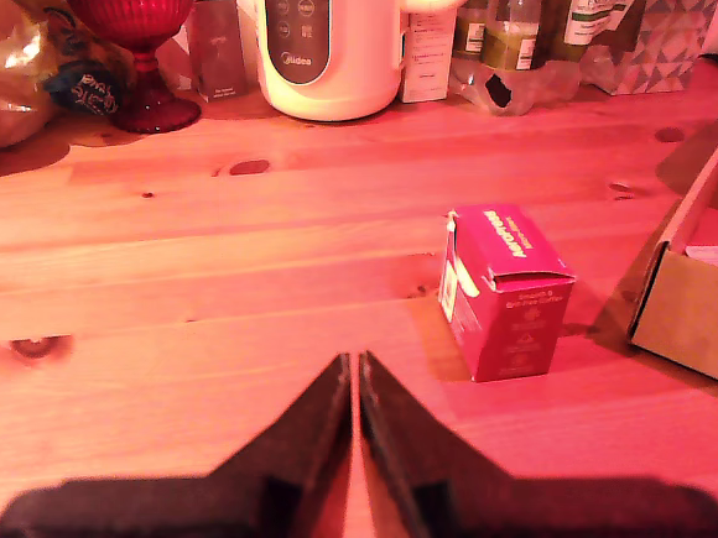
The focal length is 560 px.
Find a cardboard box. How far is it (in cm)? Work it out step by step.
Position in the image: (213, 24)
Edges: (190, 51), (240, 45)
Span in the image = √((240 − 190)² + (51 − 45)²) = 50 px
True span ≈ 6.0 cm
Distance from the camera = focal length × true span / span in the image = 560 × 6.0 / 50 = 67.2 cm
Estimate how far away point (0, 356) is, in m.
0.338
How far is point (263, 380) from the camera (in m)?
0.319
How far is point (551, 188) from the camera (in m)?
0.490
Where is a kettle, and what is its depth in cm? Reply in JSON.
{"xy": [334, 3], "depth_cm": 54.0}
